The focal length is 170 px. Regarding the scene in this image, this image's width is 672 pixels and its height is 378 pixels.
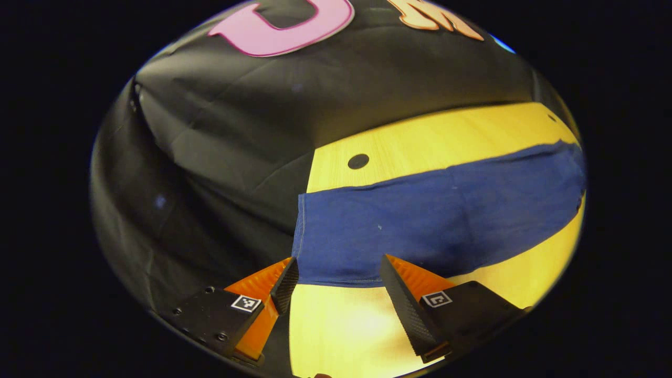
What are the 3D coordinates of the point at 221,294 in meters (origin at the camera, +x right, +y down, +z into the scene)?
(-0.062, 0.063, 0.059)

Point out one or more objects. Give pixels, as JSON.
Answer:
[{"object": "jeans", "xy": [430, 220]}]

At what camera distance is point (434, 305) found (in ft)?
0.169

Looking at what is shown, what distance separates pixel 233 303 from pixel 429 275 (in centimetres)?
11.9

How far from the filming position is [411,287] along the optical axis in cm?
7.7

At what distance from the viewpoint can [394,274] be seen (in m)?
0.099

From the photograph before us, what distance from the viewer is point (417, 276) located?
8.8 centimetres

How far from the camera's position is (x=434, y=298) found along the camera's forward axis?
57 mm

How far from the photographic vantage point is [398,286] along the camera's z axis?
8.5 cm

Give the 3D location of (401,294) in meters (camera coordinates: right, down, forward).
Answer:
(0.039, 0.069, 0.077)

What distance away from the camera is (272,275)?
99 mm

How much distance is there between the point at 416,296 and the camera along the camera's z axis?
6.9cm
